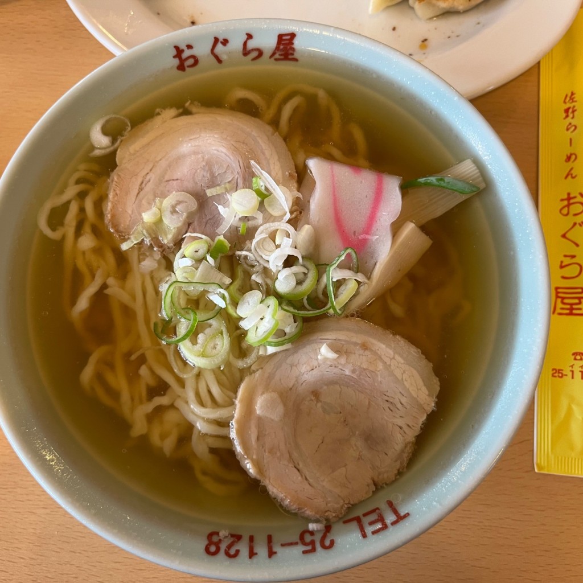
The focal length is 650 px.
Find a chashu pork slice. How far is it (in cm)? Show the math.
Position in the image: (332, 415)
Opposite edges: (261, 480), (409, 344)
Size in the image = √((409 − 261)² + (480 − 344)²) = 201 px
True size ≈ 7.7 cm
Distance = focal length × true size ÷ size in the image = 650 × 7.7 ÷ 201 = 24.9 cm
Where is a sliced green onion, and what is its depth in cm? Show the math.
Position in the image: (442, 184)
Opposite edges: (401, 184), (479, 187)
Size in the image = √((479 − 401)² + (187 − 184)²) = 78 px
True size ≈ 3.0 cm
Distance = focal length × true size ÷ size in the image = 650 × 3.0 ÷ 78 = 25.0 cm
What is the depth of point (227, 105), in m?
0.282
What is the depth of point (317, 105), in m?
0.285
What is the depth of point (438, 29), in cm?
29.9
